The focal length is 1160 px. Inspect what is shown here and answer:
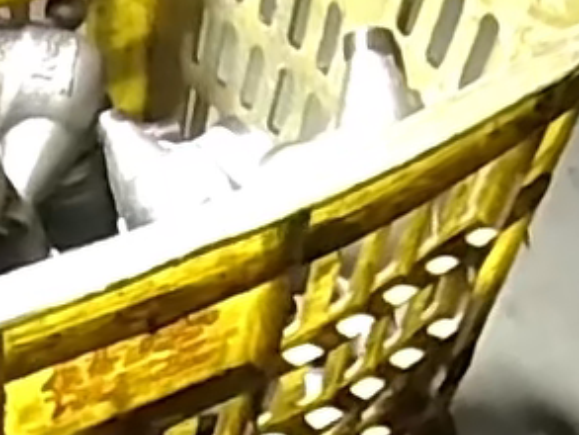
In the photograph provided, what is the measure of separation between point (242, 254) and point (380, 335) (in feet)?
0.482

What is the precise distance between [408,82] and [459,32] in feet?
0.154

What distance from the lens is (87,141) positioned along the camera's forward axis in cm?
66.0

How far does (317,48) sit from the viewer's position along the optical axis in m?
0.666

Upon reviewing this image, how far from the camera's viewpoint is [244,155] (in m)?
0.593

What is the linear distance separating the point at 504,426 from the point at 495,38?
55.8cm

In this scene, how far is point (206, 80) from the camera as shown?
0.753m

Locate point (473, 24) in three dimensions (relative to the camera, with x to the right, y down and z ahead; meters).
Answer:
(0.084, -0.089, 0.547)

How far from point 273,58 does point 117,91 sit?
0.161 meters

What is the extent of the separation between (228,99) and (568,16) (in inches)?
11.43

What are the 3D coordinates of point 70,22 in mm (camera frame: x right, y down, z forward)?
(-134, -118, 697)

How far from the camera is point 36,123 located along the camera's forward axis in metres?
0.648

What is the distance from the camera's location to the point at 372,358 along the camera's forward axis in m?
0.515

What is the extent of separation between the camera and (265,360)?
0.425 metres

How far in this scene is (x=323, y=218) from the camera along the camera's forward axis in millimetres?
398

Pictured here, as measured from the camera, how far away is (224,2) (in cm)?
71.4

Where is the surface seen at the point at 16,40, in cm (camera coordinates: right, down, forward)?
(-15.4, -10.0, 64.2)
